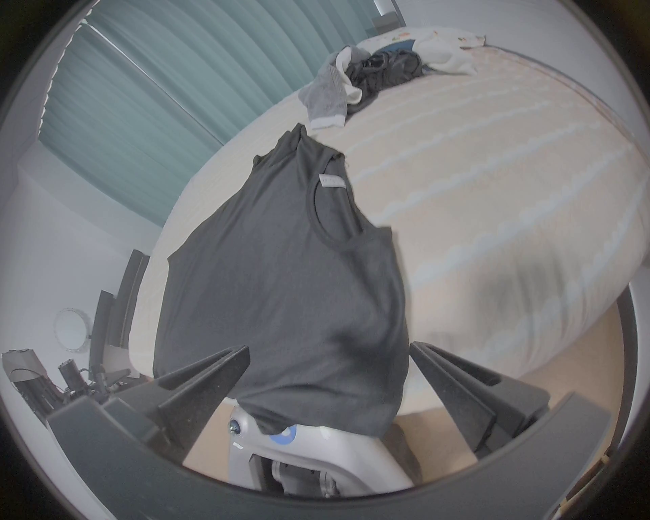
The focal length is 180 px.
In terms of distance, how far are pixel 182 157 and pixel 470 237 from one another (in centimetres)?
219.9

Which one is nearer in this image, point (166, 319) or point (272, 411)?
point (272, 411)

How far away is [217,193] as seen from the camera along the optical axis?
505 mm

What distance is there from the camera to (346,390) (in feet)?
0.39

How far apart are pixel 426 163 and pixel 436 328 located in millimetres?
182

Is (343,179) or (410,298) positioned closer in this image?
(410,298)

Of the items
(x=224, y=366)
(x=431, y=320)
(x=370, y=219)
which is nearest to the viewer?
(x=224, y=366)

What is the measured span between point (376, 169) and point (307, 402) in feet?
0.87

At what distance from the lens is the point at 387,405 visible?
10.3 cm

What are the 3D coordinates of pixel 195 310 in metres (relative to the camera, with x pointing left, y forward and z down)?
(0.243, 0.277, 0.094)

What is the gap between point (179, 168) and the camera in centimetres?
138.9

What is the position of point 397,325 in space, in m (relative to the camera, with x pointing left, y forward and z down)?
(-0.057, 0.126, 0.050)

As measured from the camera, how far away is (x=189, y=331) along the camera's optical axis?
264 mm

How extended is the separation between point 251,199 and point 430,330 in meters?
0.36

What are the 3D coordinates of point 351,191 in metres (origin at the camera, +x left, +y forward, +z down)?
(-0.034, 0.213, -0.087)

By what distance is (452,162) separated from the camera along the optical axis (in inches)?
6.24

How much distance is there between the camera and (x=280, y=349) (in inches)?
6.53

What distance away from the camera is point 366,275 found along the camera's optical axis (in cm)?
15.4

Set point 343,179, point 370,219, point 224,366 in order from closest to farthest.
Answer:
1. point 224,366
2. point 370,219
3. point 343,179

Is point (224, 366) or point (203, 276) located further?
point (203, 276)

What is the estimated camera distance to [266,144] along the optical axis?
0.48m

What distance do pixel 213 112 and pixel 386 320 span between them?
188.0 cm

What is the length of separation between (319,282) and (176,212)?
1.22m
